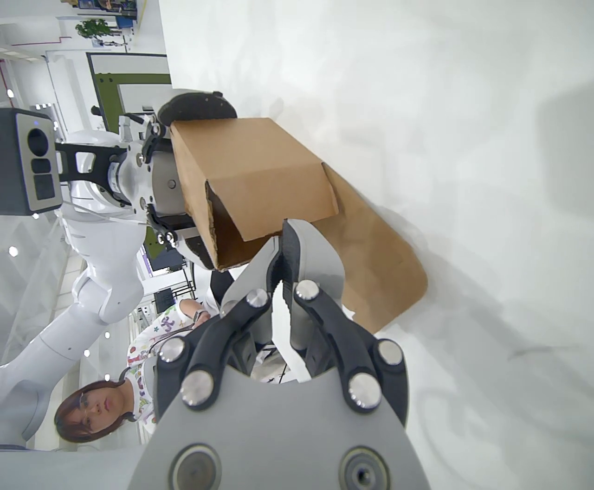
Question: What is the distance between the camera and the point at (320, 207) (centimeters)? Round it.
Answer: Maybe 14 cm.

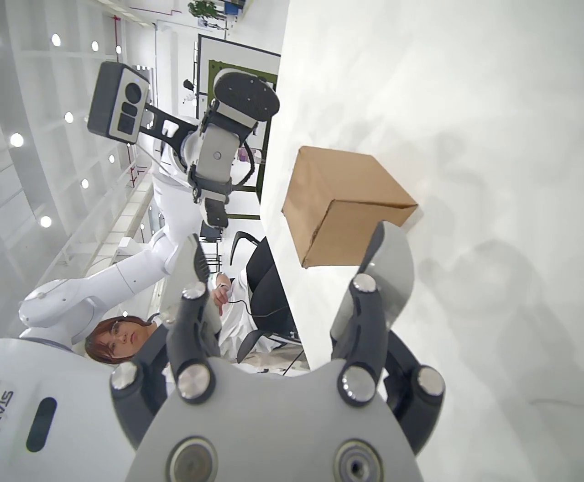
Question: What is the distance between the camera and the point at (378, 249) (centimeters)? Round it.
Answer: Maybe 9 cm.

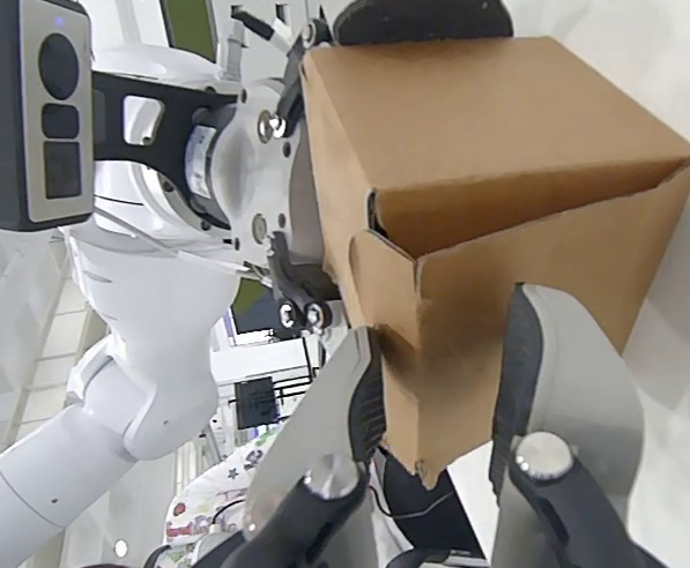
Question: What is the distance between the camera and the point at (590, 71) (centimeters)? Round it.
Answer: Maybe 15 cm.

